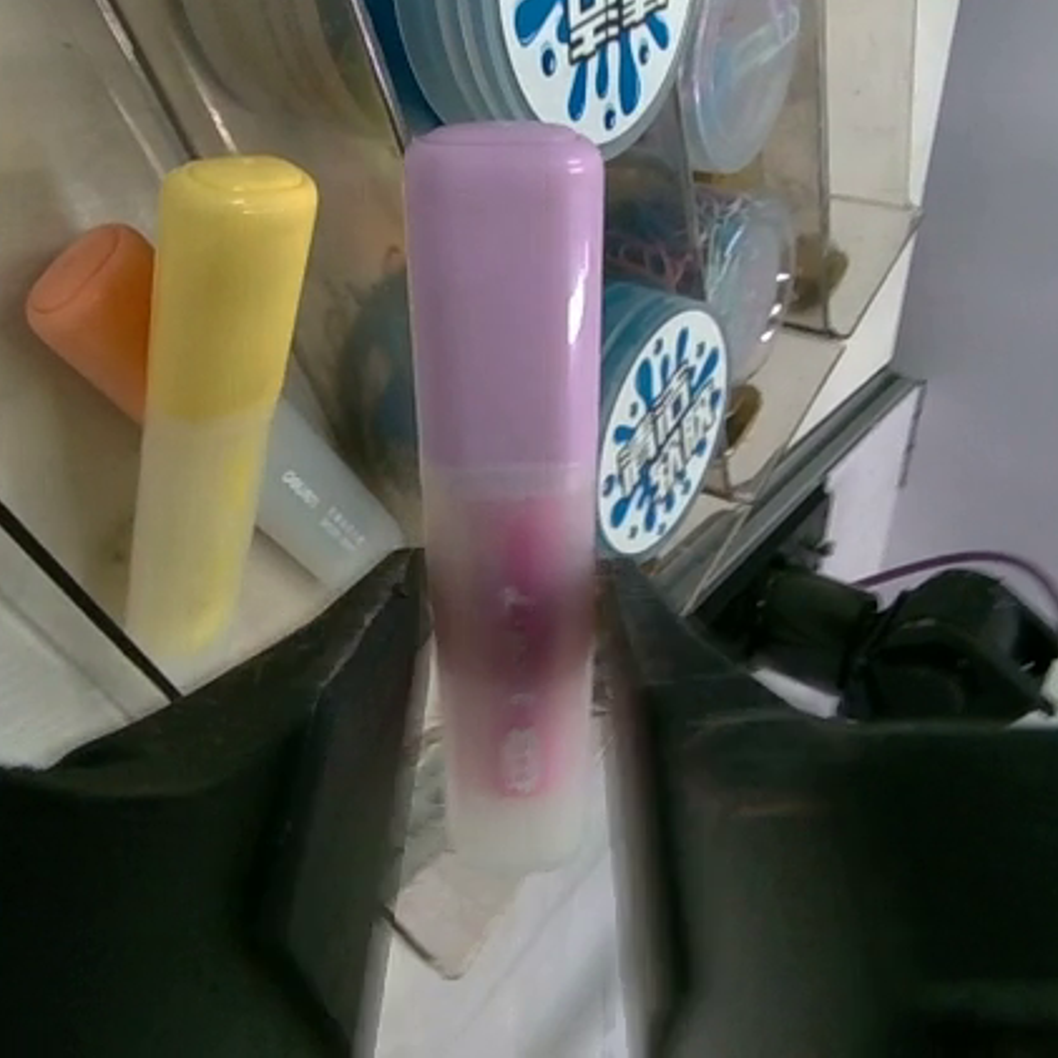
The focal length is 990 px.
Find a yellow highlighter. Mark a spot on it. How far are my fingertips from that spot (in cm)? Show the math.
Where the fingertips would meet: pixel (511, 576), depth: about 14.9 cm
Yellow highlighter: pixel (232, 214), depth: about 14.3 cm
Forward = object depth - fingertip depth = 14.3 - 14.9 = -0.6 cm
Right of the fingertips: about -4.0 cm
Down from the fingertips: about -5.3 cm
Total distance = sqrt(forward^2 + right^2 + down^2) = sqrt((-0.6)^2 + (-4.0)^2 + (-5.3)^2) = 6.7 cm
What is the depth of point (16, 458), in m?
0.175
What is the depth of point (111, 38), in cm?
16.8
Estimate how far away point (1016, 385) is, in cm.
71.7
